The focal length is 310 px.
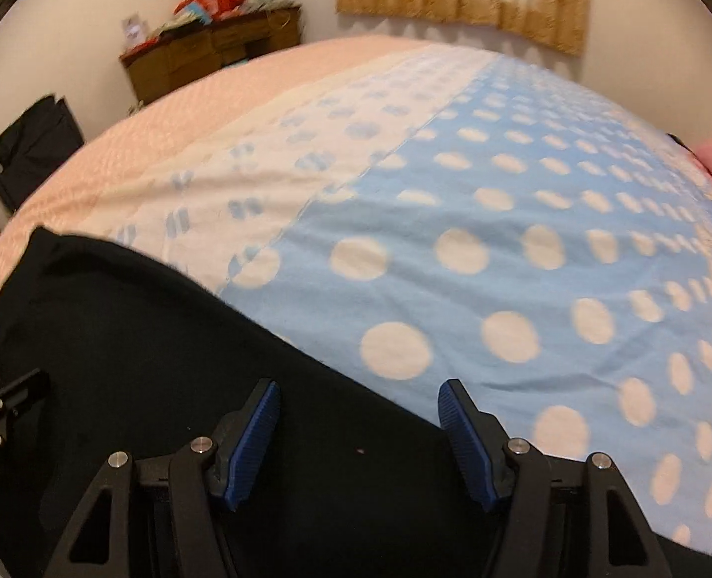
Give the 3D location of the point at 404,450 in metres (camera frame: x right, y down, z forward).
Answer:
(0.019, 0.061, 0.104)

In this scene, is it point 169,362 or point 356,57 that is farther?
point 356,57

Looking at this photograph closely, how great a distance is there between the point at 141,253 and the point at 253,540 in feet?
0.59

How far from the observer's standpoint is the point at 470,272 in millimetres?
159

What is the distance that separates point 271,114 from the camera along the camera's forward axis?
1.026 feet

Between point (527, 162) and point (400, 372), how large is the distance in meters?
0.24

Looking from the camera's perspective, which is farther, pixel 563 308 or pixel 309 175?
pixel 309 175

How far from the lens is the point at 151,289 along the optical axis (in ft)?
0.50

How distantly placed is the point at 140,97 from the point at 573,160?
2182 millimetres

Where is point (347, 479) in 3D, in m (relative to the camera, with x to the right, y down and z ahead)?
(-0.003, 0.071, 0.098)

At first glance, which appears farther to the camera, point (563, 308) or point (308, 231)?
point (308, 231)

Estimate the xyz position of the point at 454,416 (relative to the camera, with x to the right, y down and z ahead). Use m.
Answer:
(0.033, 0.043, 0.093)

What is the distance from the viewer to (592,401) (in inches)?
4.31

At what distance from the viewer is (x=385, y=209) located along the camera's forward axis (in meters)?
0.19

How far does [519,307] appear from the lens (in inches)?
5.68

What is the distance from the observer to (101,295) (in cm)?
15.1

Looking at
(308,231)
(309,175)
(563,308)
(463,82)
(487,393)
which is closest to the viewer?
(487,393)

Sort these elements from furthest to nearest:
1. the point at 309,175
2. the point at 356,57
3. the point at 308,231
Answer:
the point at 356,57, the point at 309,175, the point at 308,231

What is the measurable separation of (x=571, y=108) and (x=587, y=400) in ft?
1.93

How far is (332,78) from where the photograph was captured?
0.41m

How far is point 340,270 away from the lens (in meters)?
0.16

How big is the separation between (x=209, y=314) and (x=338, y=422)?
0.08 m
